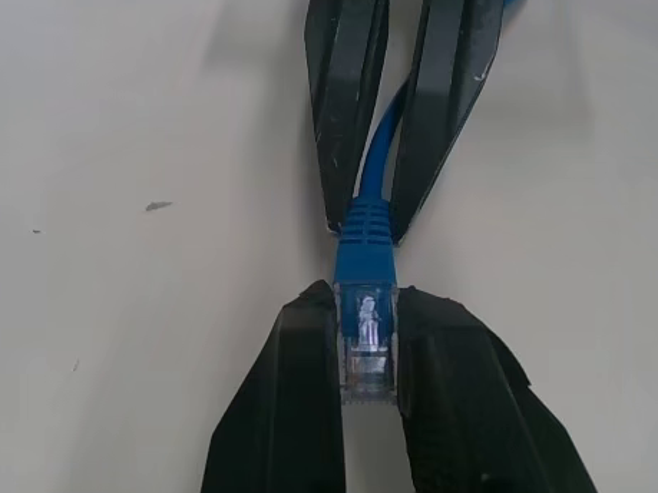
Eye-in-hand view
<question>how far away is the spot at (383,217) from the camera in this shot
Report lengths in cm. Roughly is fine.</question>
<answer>11 cm</answer>
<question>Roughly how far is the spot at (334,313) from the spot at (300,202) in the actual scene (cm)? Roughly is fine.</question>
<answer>5 cm</answer>
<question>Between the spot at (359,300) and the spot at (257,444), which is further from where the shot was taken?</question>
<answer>The spot at (359,300)</answer>
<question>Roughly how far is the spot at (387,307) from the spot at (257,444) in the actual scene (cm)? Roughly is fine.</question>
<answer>4 cm</answer>
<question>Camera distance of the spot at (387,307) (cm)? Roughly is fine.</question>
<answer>9 cm</answer>
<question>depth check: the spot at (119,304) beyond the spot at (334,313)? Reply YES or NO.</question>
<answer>YES</answer>
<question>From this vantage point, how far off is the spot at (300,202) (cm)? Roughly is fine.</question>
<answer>14 cm</answer>
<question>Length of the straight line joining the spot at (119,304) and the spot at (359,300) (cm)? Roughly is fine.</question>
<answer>6 cm</answer>
